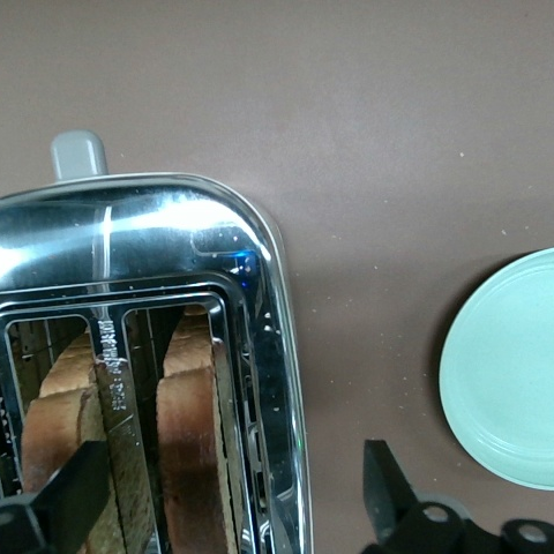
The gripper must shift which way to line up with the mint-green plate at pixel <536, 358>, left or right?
Going by the photo, right.
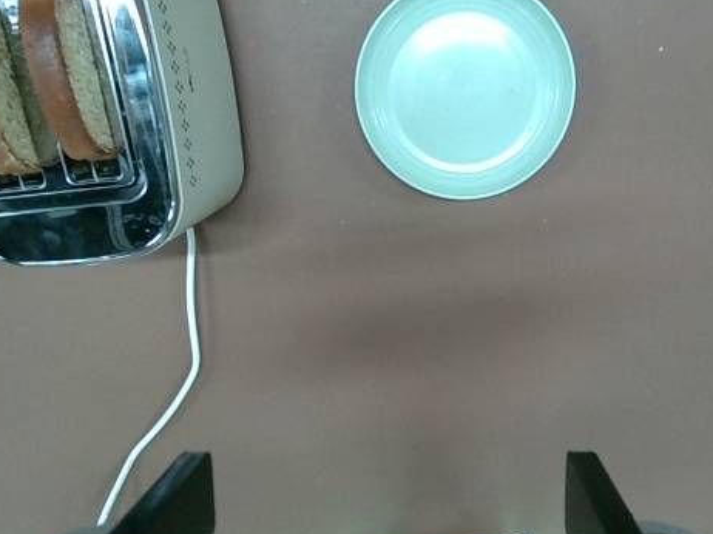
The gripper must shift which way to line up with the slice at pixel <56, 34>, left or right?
Going by the photo, left.
